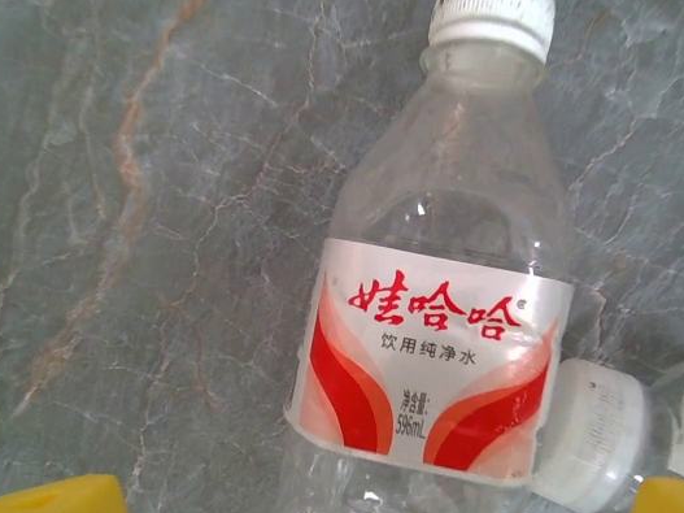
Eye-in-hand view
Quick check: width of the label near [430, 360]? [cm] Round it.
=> Roughly 6 cm.
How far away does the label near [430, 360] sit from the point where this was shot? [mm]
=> The depth is 112 mm.
